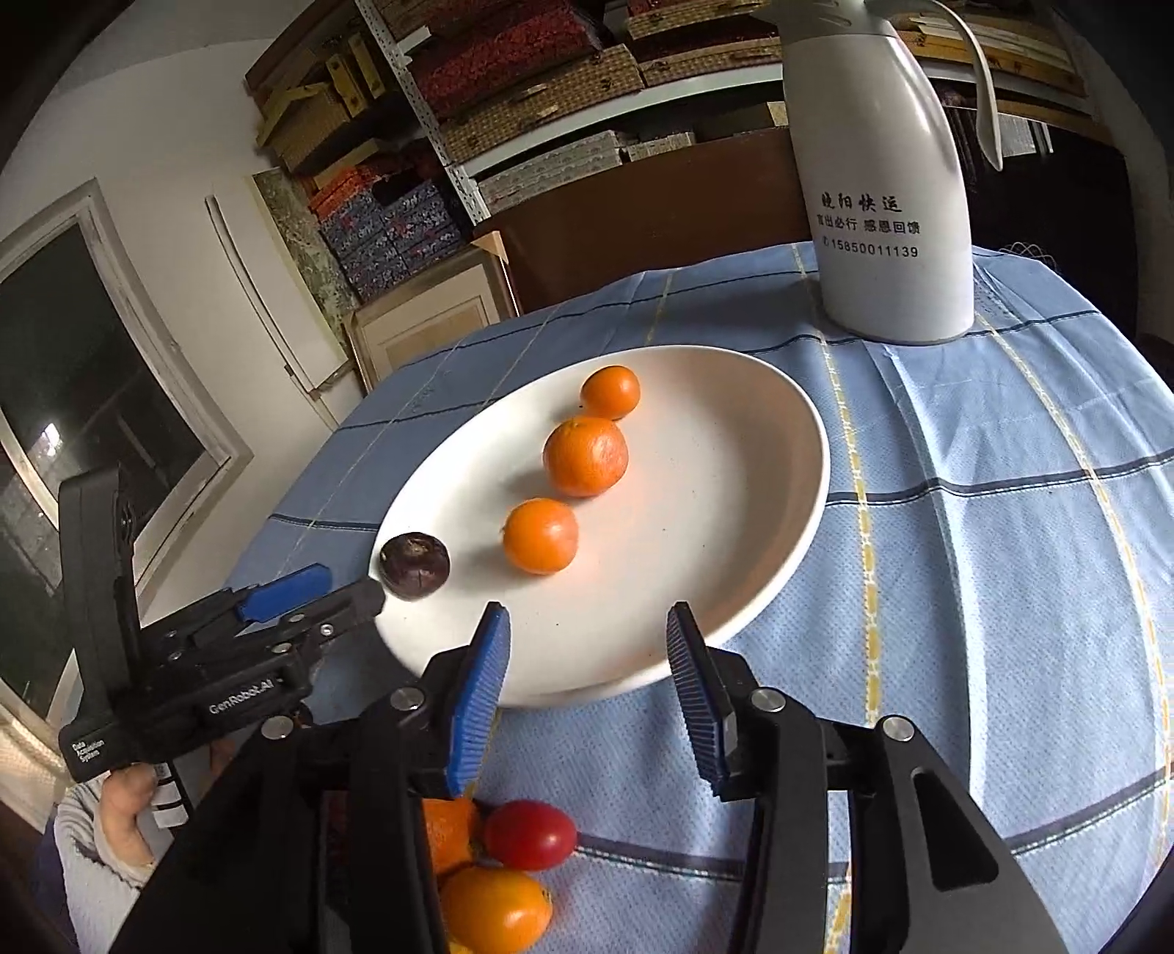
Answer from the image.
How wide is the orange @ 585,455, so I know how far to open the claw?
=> Around 45 mm, I'd say.
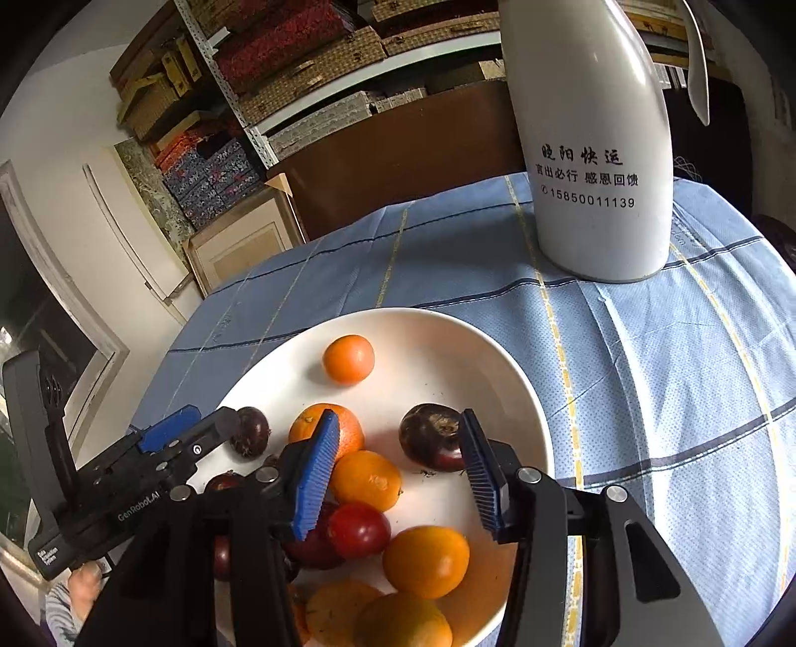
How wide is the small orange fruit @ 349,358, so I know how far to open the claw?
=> Around 38 mm, I'd say.
